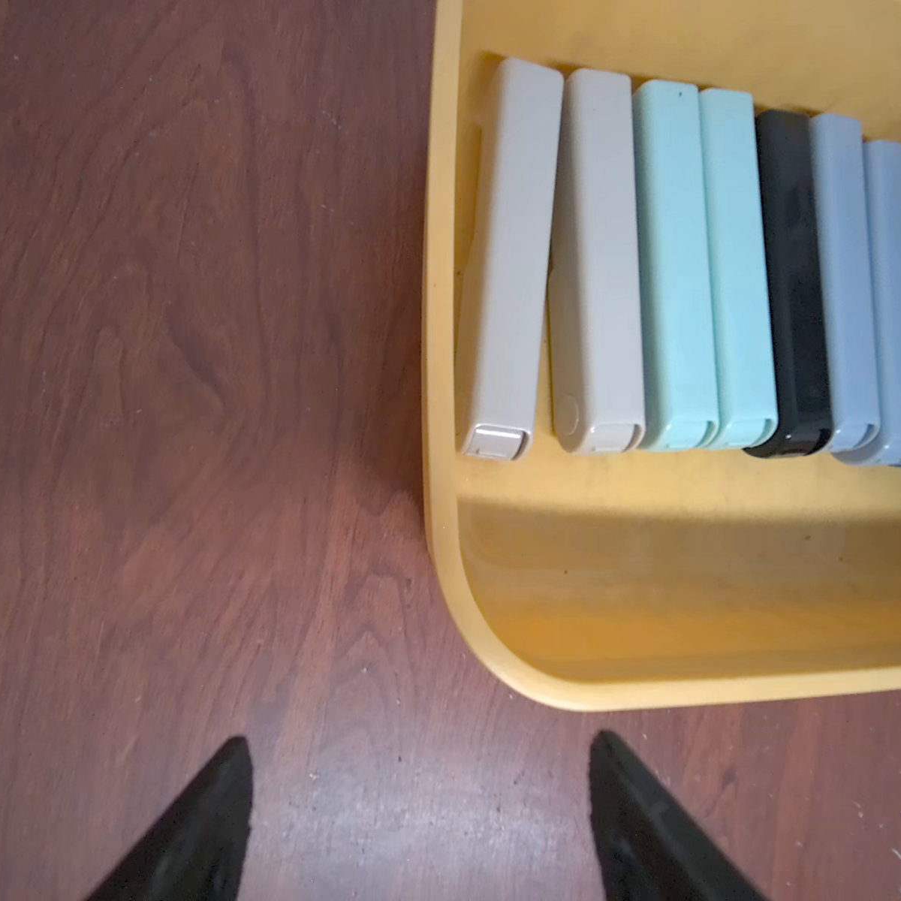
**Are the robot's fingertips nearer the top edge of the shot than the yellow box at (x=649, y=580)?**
no

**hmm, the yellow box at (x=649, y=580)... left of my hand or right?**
right

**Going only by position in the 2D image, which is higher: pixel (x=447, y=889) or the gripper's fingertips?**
the gripper's fingertips

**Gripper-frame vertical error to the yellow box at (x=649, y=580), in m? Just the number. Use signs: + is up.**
-0.066

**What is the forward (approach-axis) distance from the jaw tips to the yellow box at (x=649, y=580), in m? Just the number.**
0.122

